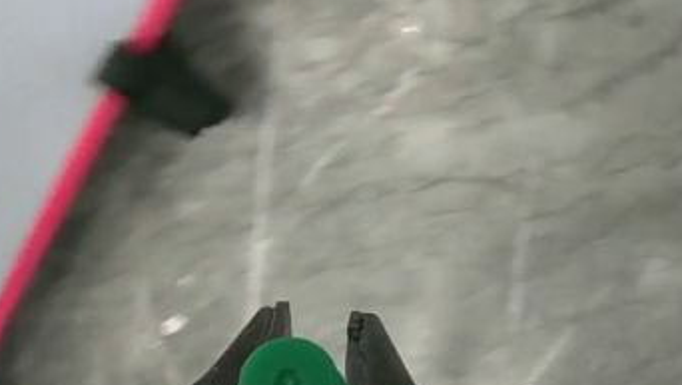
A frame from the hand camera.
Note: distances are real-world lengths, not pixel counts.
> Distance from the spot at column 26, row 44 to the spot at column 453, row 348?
5.4 inches.
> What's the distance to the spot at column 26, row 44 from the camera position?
8.6 inches.
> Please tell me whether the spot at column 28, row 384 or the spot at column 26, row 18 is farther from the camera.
The spot at column 28, row 384.
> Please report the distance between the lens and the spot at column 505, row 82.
8.8 inches.
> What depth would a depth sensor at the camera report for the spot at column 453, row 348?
9.4 inches.
